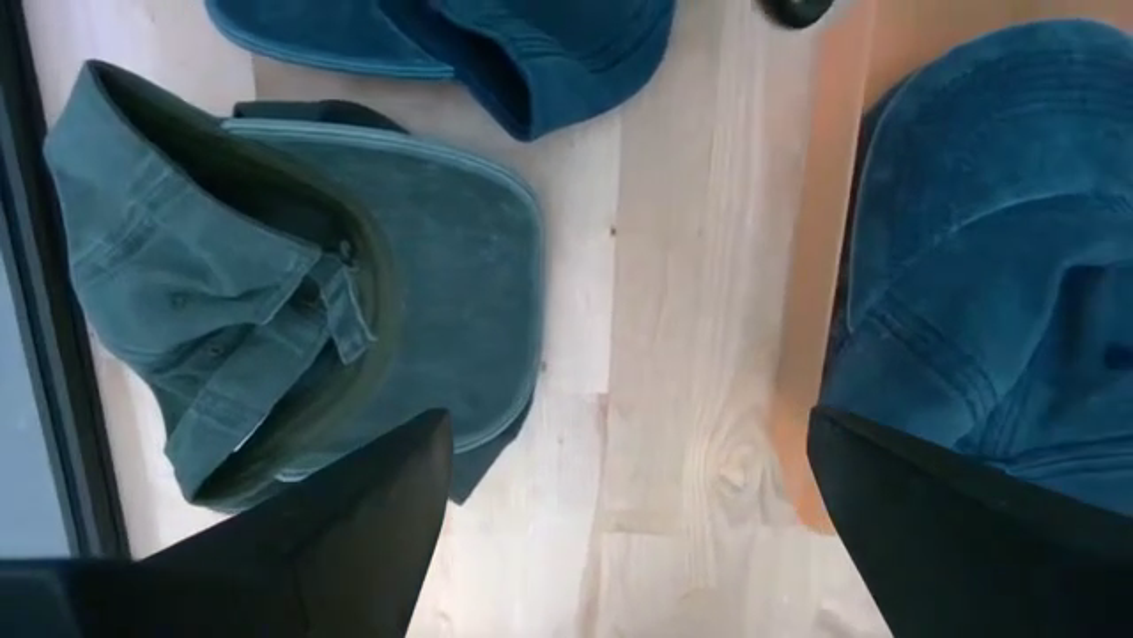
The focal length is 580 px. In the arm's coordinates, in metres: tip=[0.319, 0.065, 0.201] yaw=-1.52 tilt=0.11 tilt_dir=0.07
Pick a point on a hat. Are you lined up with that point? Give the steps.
Hat: pixel (305, 256)
Where the gripper would land: (592, 270)
Error right in the image ~ -0.120 m
Error up in the image ~ 0.018 m
Image right, in the arm's axes = (cos(yaw), sin(yaw)) = (cos(-1.52), sin(-1.52)) = (0.051, -0.999)
Image up, in the arm's axes = (-sin(yaw), cos(yaw)) = (0.999, 0.051)
Move = error right * image right + error up * image up = -0.120 * (0.051, -0.999) + 0.018 * (0.999, 0.051) = (0.012, 0.121) m
Target = tip + move = (0.319, 0.065) + (0.012, 0.121) = (0.331, 0.186) m
Distance to move = sqrt(0.012**2 + 0.121**2) = 0.122 m
Lined up (within 0.02 m)? 0.122 >= 0.02, so no
